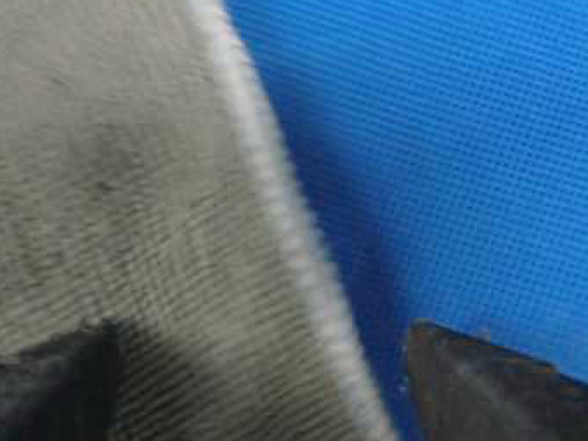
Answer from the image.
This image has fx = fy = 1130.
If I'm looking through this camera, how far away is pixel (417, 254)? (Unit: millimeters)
182 mm.
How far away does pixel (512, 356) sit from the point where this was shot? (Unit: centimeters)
13.4 cm.
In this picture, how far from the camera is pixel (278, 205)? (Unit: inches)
6.6 in.
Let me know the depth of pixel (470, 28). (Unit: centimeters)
18.8 cm.
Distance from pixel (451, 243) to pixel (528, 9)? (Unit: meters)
0.041 m.
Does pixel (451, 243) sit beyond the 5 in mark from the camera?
Yes.
